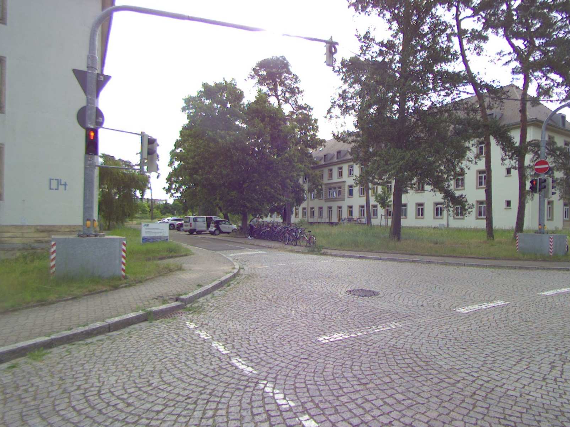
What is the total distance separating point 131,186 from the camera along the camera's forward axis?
113ft

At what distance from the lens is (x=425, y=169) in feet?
53.9

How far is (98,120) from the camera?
8505mm

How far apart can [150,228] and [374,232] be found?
504 inches

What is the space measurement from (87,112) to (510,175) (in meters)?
42.1

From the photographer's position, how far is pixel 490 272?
33.5ft

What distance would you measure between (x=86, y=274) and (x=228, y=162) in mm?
24098

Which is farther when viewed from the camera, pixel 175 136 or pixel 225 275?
pixel 175 136

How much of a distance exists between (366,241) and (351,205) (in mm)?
42996

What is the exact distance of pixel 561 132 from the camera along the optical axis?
40.5 metres

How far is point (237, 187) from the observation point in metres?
29.4

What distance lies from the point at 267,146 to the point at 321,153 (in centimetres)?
4134

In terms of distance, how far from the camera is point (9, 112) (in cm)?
1481

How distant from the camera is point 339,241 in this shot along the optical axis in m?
18.7

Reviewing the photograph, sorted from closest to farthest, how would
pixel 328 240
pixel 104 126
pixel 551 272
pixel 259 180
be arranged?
pixel 104 126
pixel 551 272
pixel 328 240
pixel 259 180

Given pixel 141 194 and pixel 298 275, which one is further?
pixel 141 194

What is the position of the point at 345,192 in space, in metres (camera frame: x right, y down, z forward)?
(10.71, -3.53, 62.30)

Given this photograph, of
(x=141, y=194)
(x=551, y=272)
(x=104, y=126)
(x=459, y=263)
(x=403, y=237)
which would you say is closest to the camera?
(x=104, y=126)

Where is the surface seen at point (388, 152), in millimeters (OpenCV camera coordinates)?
(4998, -2824, 16918)

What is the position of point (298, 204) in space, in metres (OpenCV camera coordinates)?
(2.97, -1.97, 75.56)

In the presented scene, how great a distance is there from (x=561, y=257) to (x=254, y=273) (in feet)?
41.8

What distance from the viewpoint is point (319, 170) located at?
64.2m

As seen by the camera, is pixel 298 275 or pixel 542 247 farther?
pixel 542 247
